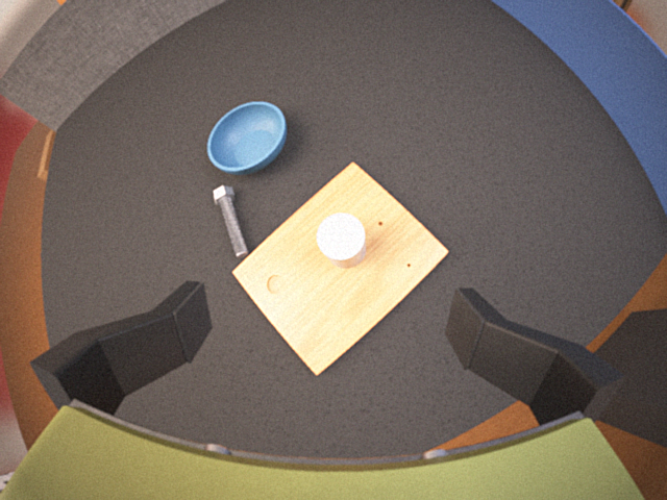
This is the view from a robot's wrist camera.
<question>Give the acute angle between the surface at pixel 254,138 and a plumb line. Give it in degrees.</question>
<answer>90</answer>
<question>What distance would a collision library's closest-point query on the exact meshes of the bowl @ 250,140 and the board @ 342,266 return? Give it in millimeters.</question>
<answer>73</answer>
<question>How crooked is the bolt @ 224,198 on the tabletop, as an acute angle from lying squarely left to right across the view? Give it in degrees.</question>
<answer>66</answer>
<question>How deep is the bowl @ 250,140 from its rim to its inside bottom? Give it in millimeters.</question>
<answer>35</answer>
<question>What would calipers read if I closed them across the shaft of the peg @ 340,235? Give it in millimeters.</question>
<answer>43</answer>
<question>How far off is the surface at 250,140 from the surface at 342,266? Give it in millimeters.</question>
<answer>234</answer>
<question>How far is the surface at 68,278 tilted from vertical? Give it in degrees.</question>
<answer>90</answer>
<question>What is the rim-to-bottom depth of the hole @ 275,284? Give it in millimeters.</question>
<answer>5</answer>
